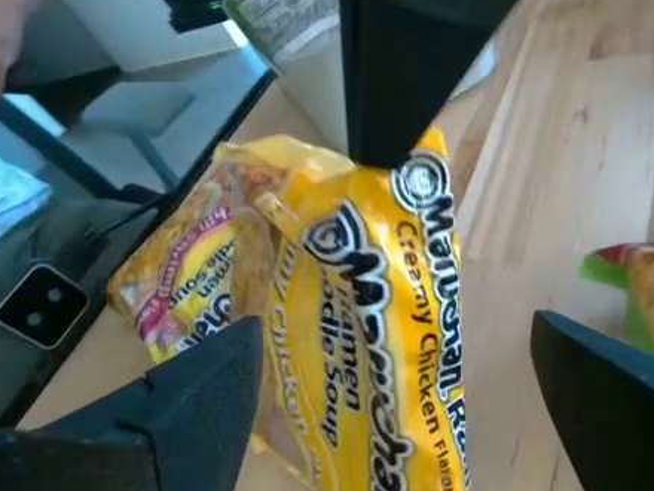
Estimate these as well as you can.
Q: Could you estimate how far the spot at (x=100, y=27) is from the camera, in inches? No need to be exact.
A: 116
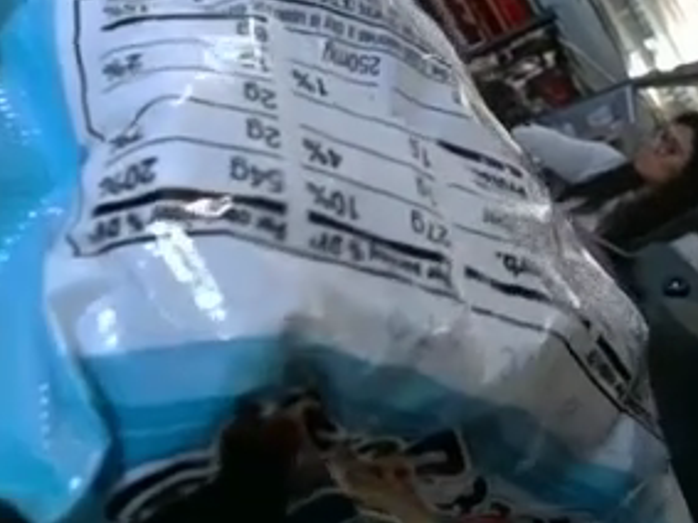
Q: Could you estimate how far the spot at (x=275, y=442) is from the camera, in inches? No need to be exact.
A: 4
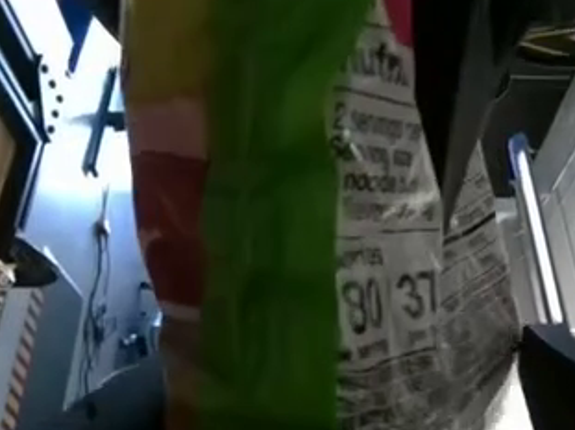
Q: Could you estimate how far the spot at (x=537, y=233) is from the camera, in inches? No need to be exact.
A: 153
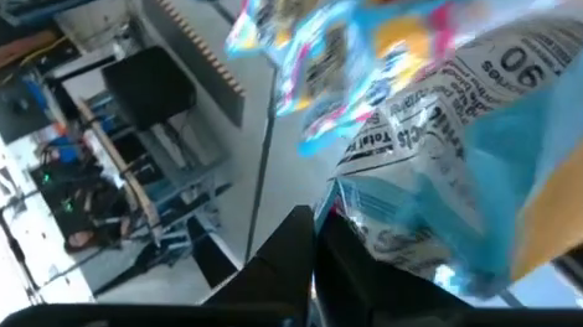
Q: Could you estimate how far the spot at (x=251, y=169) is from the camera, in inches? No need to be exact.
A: 131
